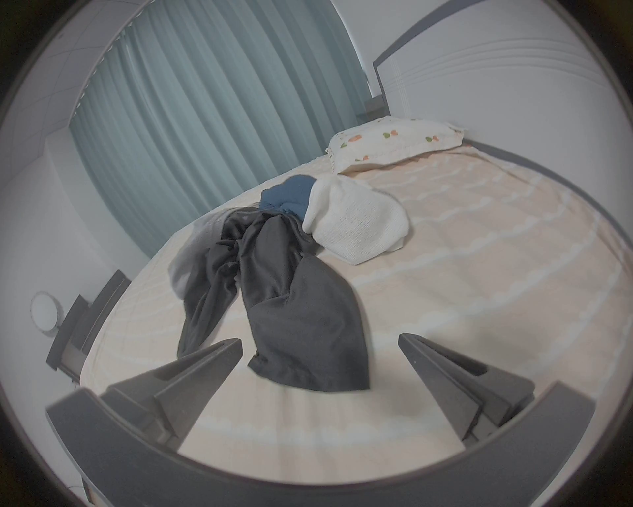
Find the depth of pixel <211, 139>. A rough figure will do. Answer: About 1.11 meters from the camera.
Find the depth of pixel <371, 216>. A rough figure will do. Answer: About 0.21 meters from the camera.
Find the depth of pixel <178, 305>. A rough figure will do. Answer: About 0.34 meters from the camera.
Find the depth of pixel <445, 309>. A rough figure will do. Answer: About 0.13 meters from the camera.
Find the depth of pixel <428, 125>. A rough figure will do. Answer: About 0.39 meters from the camera.
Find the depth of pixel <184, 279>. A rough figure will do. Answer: About 0.29 meters from the camera.
